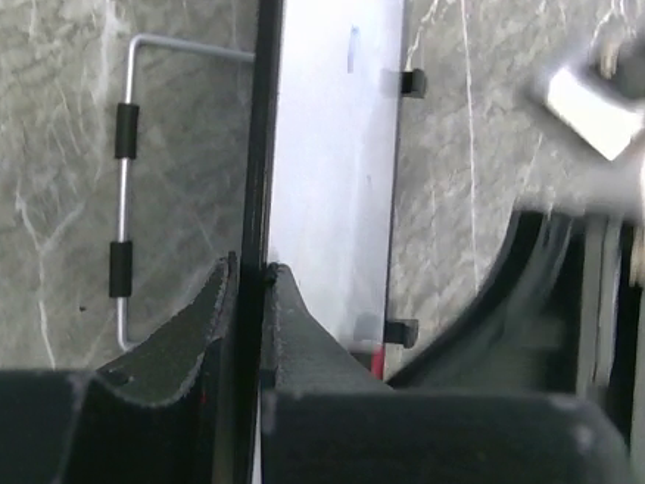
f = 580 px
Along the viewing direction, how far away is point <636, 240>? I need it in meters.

0.180

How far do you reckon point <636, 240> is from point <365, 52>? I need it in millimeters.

125

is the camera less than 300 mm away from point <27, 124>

yes

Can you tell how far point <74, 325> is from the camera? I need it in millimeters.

259

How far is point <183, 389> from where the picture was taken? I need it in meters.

0.071

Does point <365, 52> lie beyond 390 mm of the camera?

no

